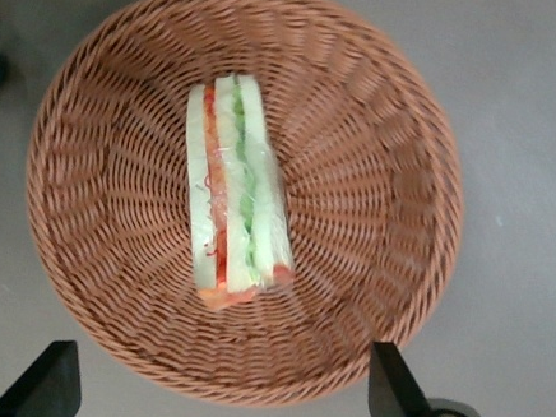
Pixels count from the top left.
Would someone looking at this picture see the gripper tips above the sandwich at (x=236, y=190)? no
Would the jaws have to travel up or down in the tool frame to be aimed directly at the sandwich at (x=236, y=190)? up
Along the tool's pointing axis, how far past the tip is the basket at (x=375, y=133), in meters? 0.196
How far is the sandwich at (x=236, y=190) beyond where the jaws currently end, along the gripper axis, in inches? 5.0
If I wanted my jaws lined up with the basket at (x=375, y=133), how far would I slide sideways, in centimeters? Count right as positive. +9.1
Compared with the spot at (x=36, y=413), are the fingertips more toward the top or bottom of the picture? top
